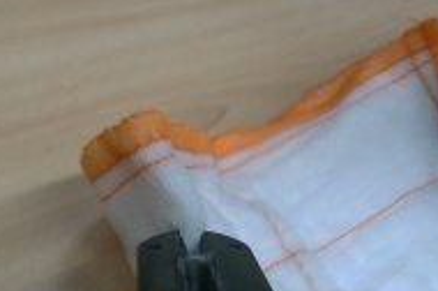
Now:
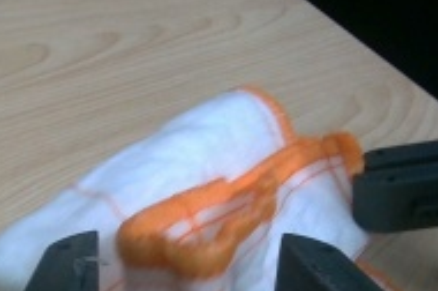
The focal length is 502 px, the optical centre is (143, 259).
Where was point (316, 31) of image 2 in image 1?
out of view
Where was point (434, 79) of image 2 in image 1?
out of view
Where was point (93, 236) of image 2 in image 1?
on the gripper
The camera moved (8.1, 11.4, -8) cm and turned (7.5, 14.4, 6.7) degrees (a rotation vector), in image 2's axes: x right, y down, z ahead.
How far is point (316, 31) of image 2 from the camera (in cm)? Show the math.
Match in image 1: out of view, so can't triangulate
Depth by eye ≈ 38.1 cm
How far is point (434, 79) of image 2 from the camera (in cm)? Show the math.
Match in image 1: out of view, so can't triangulate
Depth by eye ≈ 42.9 cm
